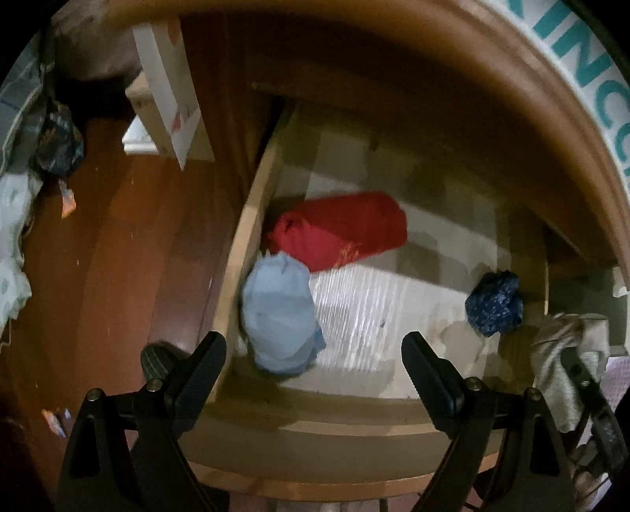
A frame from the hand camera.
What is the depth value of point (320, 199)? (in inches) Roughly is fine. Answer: 7 in
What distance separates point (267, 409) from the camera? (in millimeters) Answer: 149 mm
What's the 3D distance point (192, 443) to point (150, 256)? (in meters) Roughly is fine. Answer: 0.46 m
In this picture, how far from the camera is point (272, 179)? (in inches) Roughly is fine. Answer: 7 in
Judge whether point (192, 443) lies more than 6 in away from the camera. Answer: No
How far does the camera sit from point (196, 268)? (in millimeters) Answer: 451 mm
